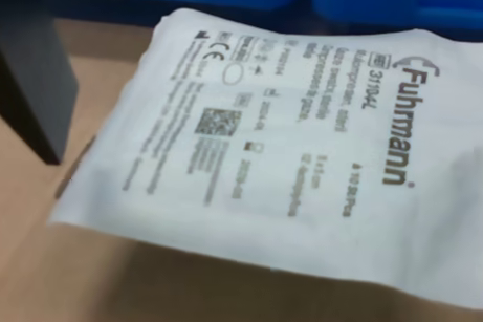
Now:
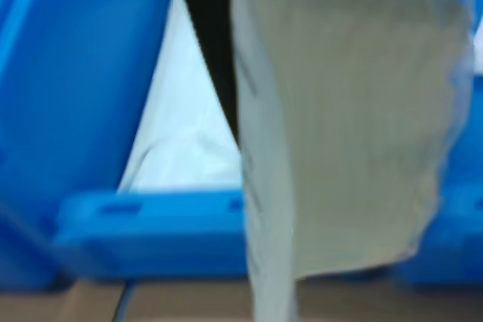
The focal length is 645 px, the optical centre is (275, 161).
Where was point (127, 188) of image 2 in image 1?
out of view
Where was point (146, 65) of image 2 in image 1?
out of view
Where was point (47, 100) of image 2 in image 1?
out of view
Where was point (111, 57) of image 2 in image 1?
out of view
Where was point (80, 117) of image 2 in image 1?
out of view
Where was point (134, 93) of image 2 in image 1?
out of view
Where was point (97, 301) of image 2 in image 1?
out of view
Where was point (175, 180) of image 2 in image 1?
out of view
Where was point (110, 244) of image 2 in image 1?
out of view
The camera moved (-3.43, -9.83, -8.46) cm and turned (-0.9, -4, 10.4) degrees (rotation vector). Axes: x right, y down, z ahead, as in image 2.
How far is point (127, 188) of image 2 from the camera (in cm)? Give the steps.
Match in image 1: out of view, so can't triangulate
Depth by eye ≈ 33.5 cm
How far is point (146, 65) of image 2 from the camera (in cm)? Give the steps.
Match in image 1: out of view, so can't triangulate
Depth by eye ≈ 38.0 cm
